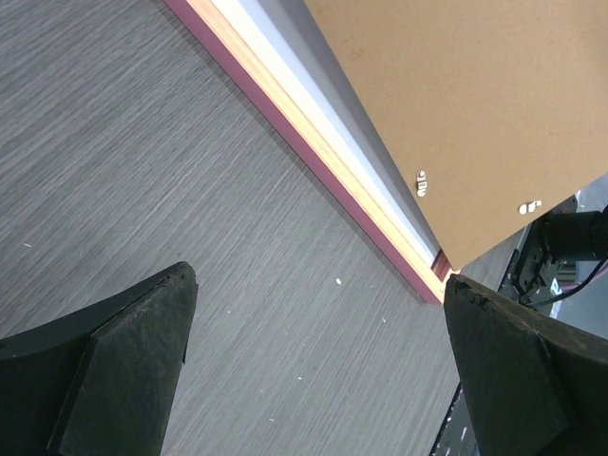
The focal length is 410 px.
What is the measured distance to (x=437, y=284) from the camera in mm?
375

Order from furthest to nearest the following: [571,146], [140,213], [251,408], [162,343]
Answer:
[571,146], [251,408], [140,213], [162,343]

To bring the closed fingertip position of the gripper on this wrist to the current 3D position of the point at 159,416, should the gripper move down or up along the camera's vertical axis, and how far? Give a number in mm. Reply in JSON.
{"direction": "down", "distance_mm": 35}

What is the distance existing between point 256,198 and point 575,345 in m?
0.244

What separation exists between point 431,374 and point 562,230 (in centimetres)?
26.1

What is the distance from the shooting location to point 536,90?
0.322 m

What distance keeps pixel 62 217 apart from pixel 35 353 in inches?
7.27

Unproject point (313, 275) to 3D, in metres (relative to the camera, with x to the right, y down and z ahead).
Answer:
(0.009, 0.038, 0.323)

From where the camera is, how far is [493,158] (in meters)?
0.345

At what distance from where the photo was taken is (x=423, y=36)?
297mm

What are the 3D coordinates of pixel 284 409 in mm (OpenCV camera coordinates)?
(-14, 133, 301)

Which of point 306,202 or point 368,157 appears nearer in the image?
point 306,202

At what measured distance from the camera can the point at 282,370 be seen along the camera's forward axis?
30.2 cm

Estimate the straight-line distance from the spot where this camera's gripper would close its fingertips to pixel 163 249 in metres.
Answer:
0.147

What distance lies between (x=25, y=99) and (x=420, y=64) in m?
0.256

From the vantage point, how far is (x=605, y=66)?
0.318 metres

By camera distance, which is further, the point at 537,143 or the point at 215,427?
the point at 537,143

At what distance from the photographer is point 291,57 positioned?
32.4cm

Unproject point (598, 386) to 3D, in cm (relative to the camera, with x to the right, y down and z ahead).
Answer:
(4.8, 2.6, 6.3)

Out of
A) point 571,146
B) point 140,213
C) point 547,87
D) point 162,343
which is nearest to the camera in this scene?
point 162,343

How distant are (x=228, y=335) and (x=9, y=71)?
0.195m

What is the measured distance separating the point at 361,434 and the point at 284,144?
245 millimetres

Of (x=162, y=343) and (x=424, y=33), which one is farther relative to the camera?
(x=424, y=33)

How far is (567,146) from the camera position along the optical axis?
0.347 m

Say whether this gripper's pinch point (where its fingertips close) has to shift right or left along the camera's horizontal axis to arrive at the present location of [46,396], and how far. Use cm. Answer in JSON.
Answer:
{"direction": "left", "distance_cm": 5.0}

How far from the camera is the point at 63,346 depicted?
0.262 feet

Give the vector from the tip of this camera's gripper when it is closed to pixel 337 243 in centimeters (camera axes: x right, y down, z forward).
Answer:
(2.2, -0.6, 18.8)
